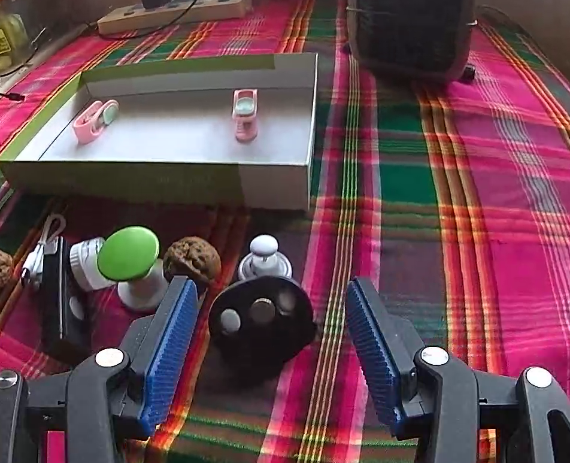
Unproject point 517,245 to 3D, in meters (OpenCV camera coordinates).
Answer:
(0.140, 0.012, 0.191)

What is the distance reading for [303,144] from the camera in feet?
0.849

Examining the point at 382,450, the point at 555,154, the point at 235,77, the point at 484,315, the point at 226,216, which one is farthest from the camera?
the point at 235,77

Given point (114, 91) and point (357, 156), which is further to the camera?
point (114, 91)

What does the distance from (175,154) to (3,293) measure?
16.2 cm

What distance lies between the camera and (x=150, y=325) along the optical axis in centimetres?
9.1

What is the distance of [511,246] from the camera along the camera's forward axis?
0.191m

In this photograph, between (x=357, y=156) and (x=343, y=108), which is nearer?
(x=357, y=156)

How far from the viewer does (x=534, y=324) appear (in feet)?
0.522

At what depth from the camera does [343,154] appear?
0.253 metres

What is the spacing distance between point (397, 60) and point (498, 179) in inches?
5.85

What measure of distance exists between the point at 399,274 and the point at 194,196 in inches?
4.99

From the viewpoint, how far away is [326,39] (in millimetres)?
391

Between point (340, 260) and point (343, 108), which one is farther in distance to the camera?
point (343, 108)

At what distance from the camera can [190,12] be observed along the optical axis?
468 mm

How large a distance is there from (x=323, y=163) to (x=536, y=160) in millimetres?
175

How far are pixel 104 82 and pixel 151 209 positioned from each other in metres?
0.190

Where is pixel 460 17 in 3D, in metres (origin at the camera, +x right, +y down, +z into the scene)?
(0.152, -0.175, 0.247)

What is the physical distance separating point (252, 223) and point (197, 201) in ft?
0.122

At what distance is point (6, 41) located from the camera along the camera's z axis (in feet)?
1.502

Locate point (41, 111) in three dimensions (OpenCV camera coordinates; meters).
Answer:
(-0.219, -0.103, 0.265)

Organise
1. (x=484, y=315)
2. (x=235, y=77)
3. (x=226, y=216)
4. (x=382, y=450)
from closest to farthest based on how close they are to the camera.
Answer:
(x=382, y=450), (x=484, y=315), (x=226, y=216), (x=235, y=77)

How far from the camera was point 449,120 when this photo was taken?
0.273 m
